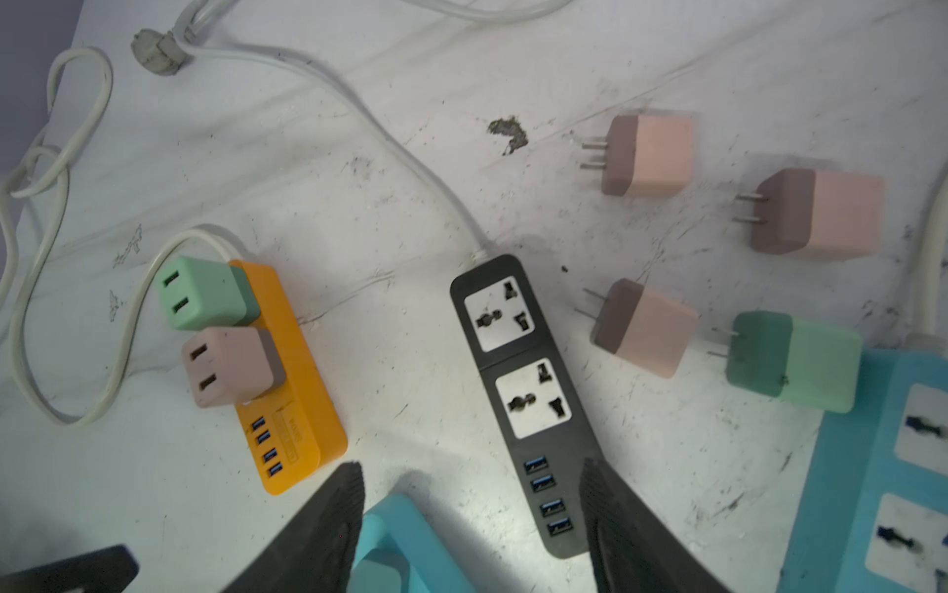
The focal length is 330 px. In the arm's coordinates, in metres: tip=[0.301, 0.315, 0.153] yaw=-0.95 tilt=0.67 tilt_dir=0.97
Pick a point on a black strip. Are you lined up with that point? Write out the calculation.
Black strip: pixel (524, 384)
Going straight down, the gripper lands at: (512, 408)
Offset right in the image ≈ 0.007 m
Offset up in the image ≈ 0.013 m
Image right, in the arm's axes = (cos(yaw), sin(yaw)) = (cos(-0.95), sin(-0.95)) = (0.582, -0.813)
Image up, in the arm's axes = (-sin(yaw), cos(yaw)) = (0.813, 0.582)
Move = offset right × image right + offset up × image up = 0.007 × (0.582, -0.813) + 0.013 × (0.813, 0.582) = (0.015, 0.002) m
New position = tip + move = (0.301, 0.315) + (0.015, 0.002) = (0.316, 0.317) m
Length of the move = √(0.015² + 0.002²) = 0.015 m
Lined up (within 0.02 m)? 0.015 < 0.02, so yes
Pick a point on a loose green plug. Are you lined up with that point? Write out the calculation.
Loose green plug: pixel (796, 359)
Going straight down, the gripper lands at: (512, 408)
Offset right in the image ≈ 0.145 m
Offset up in the image ≈ 0.027 m
Image right, in the arm's axes = (cos(yaw), sin(yaw)) = (cos(-0.95), sin(-0.95)) = (0.582, -0.813)
Image up, in the arm's axes = (-sin(yaw), cos(yaw)) = (0.813, 0.582)
Move = offset right × image right + offset up × image up = 0.145 × (0.582, -0.813) + 0.027 × (0.813, 0.582) = (0.106, -0.102) m
New position = tip + move = (0.301, 0.315) + (0.106, -0.102) = (0.407, 0.213) m
Length of the move = √(0.106² + (-0.102)²) = 0.147 m
Lined up (within 0.02 m)? 0.147 ≥ 0.02, so no
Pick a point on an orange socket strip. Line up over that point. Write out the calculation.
Orange socket strip: pixel (302, 411)
Going straight down, the gripper lands at: (512, 408)
Offset right in the image ≈ -0.141 m
Offset up in the image ≈ -0.006 m
Image right, in the arm's axes = (cos(yaw), sin(yaw)) = (cos(-0.95), sin(-0.95)) = (0.582, -0.813)
Image up, in the arm's axes = (-sin(yaw), cos(yaw)) = (0.813, 0.582)
Move = offset right × image right + offset up × image up = -0.141 × (0.582, -0.813) + (-0.006) × (0.813, 0.582) = (-0.087, 0.111) m
New position = tip + move = (0.301, 0.315) + (-0.087, 0.111) = (0.214, 0.426) m
Length of the move = √((-0.087)² + 0.111²) = 0.141 m
Lined up to begin with (within 0.02 m)? 0.141 ≥ 0.02, so no
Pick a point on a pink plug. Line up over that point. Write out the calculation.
Pink plug: pixel (230, 366)
Going straight down, the gripper lands at: (512, 408)
Offset right in the image ≈ -0.157 m
Offset up in the image ≈ 0.023 m
Image right, in the arm's axes = (cos(yaw), sin(yaw)) = (cos(-0.95), sin(-0.95)) = (0.582, -0.813)
Image up, in the arm's axes = (-sin(yaw), cos(yaw)) = (0.813, 0.582)
Move = offset right × image right + offset up × image up = -0.157 × (0.582, -0.813) + 0.023 × (0.813, 0.582) = (-0.073, 0.141) m
New position = tip + move = (0.301, 0.315) + (-0.073, 0.141) = (0.228, 0.456) m
Length of the move = √((-0.073)² + 0.141²) = 0.159 m
Lined up to begin with (within 0.02 m)? 0.159 ≥ 0.02, so no
